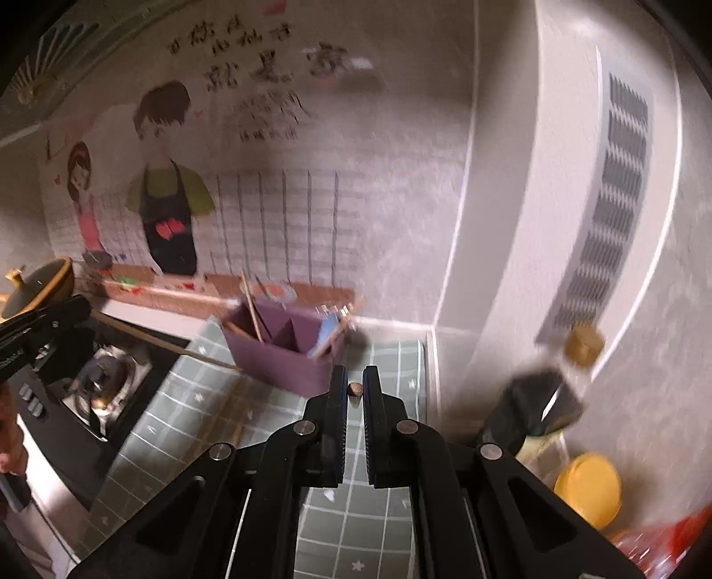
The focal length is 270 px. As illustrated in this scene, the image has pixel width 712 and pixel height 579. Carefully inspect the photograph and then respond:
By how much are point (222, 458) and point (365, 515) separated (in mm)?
302

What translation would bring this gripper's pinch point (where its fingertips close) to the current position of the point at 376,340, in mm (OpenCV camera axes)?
(40, 33, 376)

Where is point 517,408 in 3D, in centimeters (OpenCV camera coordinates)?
(13.9, 9.0, 19.1)

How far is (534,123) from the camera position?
13.7 centimetres

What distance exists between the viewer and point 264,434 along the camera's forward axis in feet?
1.15

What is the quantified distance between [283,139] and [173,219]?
0.28 meters

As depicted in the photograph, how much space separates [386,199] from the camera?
1.226 feet

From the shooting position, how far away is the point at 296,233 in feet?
1.39

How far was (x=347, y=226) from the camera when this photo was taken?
406mm

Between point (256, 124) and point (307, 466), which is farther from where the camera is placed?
point (256, 124)

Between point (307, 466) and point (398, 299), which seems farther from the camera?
point (398, 299)

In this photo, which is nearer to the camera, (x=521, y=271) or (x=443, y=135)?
(x=521, y=271)

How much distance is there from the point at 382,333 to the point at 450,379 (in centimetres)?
18.6

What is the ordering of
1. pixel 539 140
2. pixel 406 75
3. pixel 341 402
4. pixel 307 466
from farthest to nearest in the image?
pixel 406 75, pixel 539 140, pixel 341 402, pixel 307 466

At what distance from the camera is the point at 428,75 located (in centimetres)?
26.0

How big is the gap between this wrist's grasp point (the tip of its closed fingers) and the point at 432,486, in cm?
7.9

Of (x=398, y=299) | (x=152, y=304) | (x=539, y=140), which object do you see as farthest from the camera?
(x=152, y=304)

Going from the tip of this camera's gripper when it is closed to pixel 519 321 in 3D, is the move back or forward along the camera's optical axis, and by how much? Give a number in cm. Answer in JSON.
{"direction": "forward", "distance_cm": 9.7}

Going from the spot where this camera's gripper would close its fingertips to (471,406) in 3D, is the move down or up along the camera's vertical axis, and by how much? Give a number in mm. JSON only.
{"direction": "down", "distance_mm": 93}

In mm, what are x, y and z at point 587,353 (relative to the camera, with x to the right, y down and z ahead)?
(175, 38, 148)

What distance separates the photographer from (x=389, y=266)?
43.4cm

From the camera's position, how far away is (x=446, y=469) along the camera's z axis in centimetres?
5.8

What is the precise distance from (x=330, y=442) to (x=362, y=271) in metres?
0.39

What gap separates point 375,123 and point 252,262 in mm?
313

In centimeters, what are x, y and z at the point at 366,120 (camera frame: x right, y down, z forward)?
(1.6, -24.6, 31.2)

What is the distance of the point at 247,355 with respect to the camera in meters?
0.40

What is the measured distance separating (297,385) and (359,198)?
0.29m
